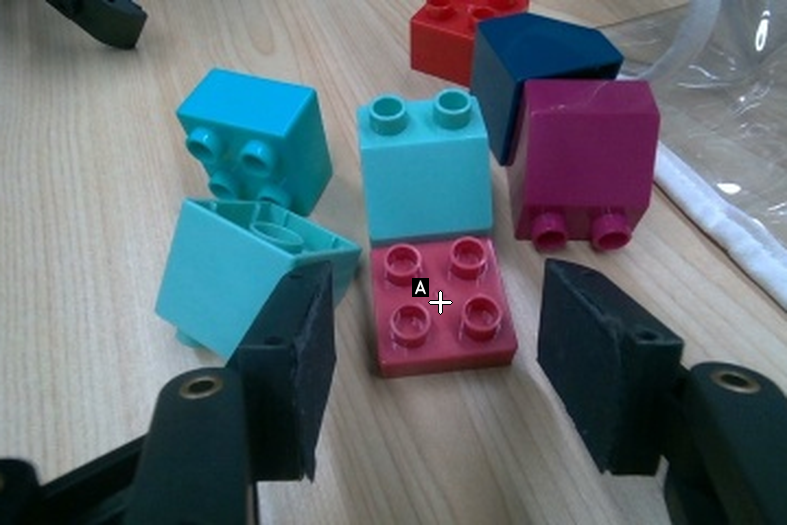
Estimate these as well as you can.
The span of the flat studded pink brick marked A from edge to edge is 3.1 centimeters.
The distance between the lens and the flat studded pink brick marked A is 11.3 centimeters.
